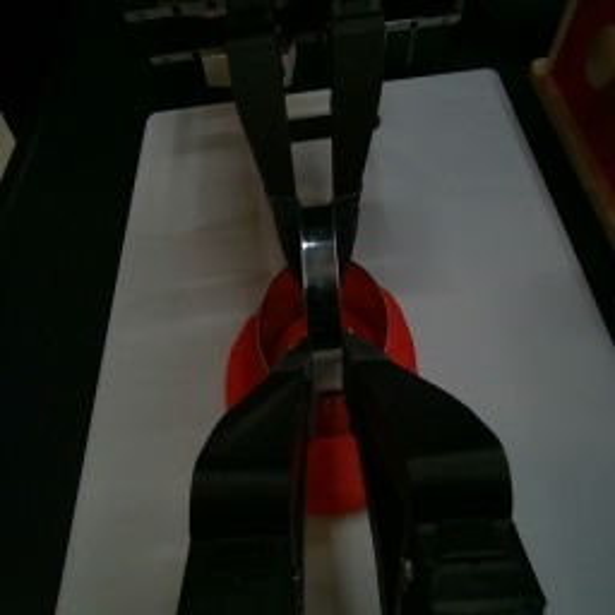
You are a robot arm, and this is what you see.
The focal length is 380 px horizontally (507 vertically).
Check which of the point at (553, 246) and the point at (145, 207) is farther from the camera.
the point at (145, 207)
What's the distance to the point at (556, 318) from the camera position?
202 mm
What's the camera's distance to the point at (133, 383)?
205 mm
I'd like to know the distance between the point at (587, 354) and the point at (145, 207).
280 mm
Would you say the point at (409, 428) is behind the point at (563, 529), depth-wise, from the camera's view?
no
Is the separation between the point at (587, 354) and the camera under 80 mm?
no
